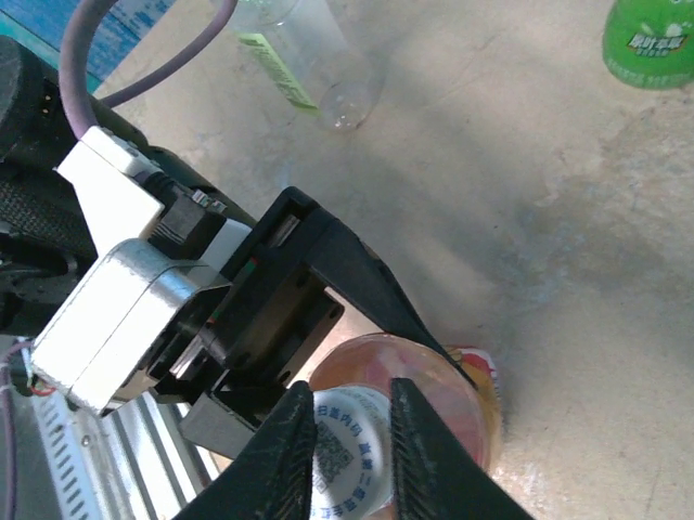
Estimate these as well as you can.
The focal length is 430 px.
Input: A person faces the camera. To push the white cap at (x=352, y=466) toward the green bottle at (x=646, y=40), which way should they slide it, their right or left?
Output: left
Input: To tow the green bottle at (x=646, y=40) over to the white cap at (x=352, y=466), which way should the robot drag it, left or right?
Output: left
